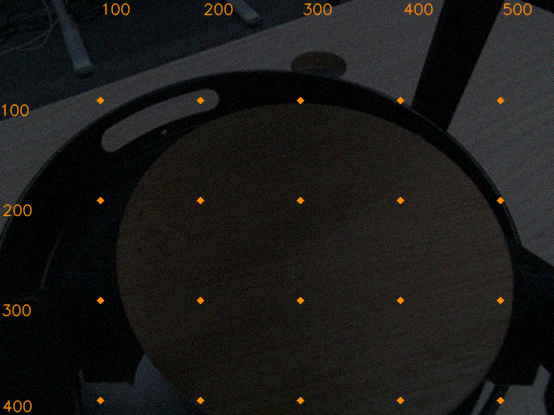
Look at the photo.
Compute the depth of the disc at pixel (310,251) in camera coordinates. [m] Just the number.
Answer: 0.072
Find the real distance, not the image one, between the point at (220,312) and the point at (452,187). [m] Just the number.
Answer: 0.054
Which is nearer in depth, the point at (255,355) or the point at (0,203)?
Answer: point at (255,355)
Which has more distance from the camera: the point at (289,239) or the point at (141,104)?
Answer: point at (141,104)
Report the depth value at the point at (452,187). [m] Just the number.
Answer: 0.081
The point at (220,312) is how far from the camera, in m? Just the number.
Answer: 0.065
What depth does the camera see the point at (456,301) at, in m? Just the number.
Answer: 0.068
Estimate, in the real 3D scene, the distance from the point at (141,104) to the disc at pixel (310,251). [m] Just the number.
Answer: 0.217
